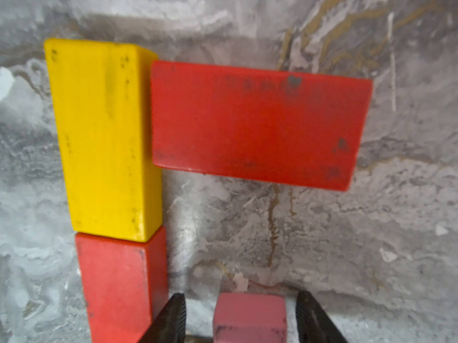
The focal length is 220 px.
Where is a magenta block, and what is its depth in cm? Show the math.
Pixel: (250, 317)
Opposite edges: (213, 337), (286, 337)
Apparent span = 286 - 213 = 73 px
Actual span ~ 2.8 cm
Distance from the camera = focal length * actual span / apparent span = 220 * 2.8 / 73 = 8.4 cm
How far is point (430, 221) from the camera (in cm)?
8.1
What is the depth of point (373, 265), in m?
0.09
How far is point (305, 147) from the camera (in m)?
0.06
